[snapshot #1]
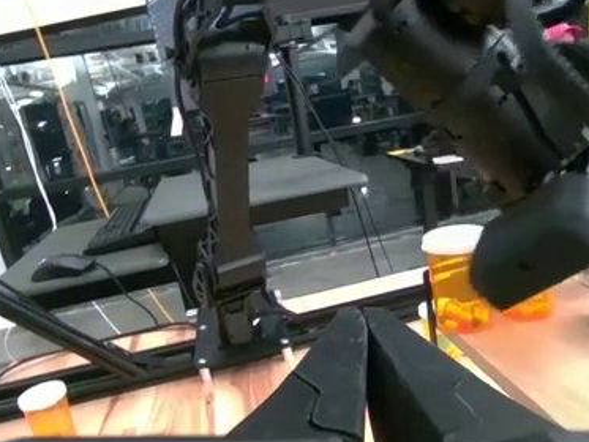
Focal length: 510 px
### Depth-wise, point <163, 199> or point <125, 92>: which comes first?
Point <163, 199>.

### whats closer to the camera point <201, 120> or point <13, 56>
Point <201, 120>.

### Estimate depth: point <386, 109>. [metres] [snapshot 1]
Approximately 3.56 m.

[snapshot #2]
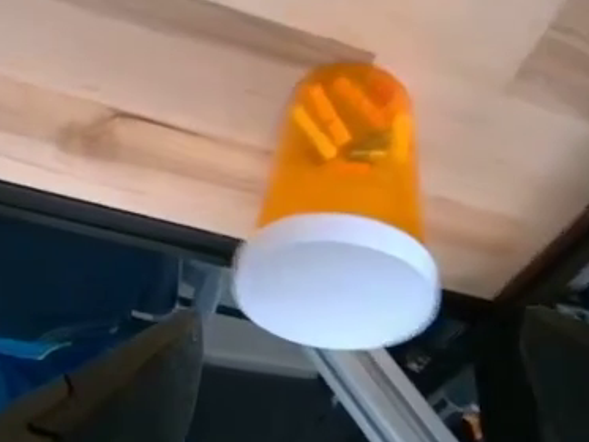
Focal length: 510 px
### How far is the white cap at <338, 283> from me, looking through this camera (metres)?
Approximately 0.11 m.

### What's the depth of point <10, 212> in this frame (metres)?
Approximately 0.23 m.

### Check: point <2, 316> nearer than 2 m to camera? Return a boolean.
True

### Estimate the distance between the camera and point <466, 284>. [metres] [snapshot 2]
Approximately 0.23 m.

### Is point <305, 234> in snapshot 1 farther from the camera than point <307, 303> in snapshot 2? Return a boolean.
True

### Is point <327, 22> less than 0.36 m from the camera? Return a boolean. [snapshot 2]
True

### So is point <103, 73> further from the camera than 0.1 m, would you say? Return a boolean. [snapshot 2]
True

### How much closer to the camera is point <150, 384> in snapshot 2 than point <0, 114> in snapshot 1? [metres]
3.27 m.

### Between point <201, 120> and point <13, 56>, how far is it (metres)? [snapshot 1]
Approximately 3.30 m.

